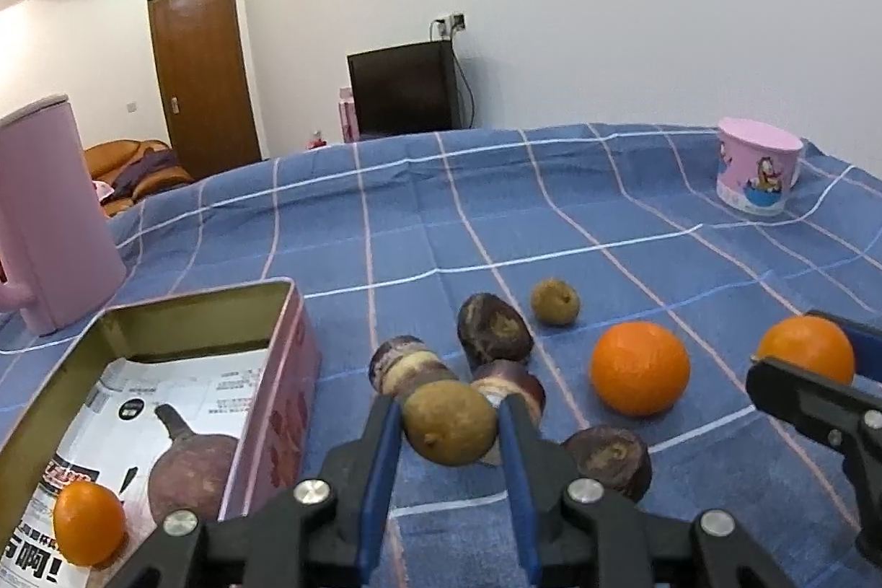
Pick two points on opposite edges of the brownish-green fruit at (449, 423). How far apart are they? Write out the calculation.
True size ≈ 2.4 cm
Opposite edges: (449, 381), (449, 465)
Size in the image = 465 − 381 = 84 px
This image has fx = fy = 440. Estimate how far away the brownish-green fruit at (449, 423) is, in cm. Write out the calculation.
Depth = focal length × true size / size in the image = 440 × 2.4 / 84 = 12.6 cm
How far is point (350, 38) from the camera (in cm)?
216.1
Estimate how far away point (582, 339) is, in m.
0.238
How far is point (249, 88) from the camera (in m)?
3.723
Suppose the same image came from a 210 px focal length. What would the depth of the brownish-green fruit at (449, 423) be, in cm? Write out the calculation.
Depth = focal length × true size / size in the image = 210 × 2.4 / 84 = 6.0 cm
